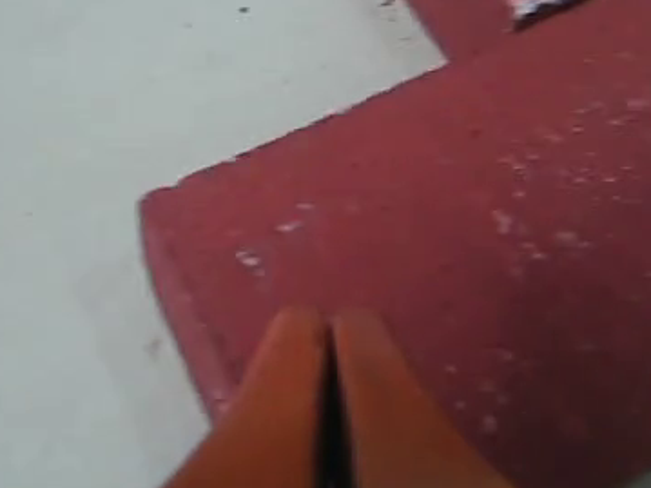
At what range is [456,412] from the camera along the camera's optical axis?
8.57 inches

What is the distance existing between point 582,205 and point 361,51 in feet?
0.355

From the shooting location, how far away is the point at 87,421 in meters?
0.253

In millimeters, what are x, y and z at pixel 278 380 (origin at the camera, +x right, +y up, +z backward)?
(-5, -14, -97)

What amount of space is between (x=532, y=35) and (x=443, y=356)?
108 millimetres

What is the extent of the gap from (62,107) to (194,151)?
46mm

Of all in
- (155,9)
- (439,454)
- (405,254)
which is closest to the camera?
(439,454)

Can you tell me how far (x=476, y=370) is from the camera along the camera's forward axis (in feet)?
0.730

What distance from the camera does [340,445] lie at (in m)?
0.102

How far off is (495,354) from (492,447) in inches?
0.87

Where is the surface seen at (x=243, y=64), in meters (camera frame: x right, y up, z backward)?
(-0.029, 0.063, -0.307)

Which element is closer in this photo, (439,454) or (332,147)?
(439,454)

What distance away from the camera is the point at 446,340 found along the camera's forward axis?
0.225m

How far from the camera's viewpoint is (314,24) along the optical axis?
0.318 m

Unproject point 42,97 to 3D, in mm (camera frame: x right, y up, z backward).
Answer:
(-93, 48, -291)

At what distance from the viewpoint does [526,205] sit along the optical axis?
24.4cm

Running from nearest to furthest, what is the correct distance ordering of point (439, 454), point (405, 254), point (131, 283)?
point (439, 454) → point (405, 254) → point (131, 283)

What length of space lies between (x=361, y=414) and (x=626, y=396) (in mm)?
154

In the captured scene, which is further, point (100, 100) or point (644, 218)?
point (100, 100)

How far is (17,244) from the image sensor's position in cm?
27.0

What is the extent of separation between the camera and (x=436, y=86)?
0.256 metres

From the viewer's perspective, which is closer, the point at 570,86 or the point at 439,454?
the point at 439,454

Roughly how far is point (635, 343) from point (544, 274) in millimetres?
27
